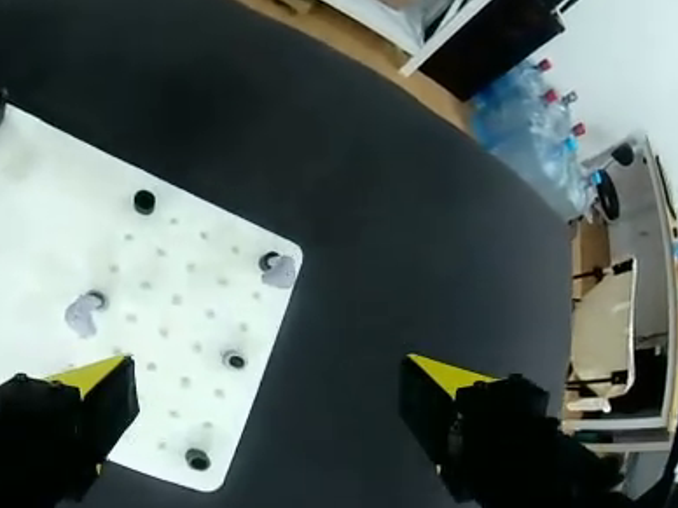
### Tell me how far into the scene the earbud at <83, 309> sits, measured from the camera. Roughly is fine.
13 centimeters

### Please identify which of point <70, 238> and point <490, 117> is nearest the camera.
Point <70, 238>

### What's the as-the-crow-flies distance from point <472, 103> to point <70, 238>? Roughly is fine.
192 centimeters

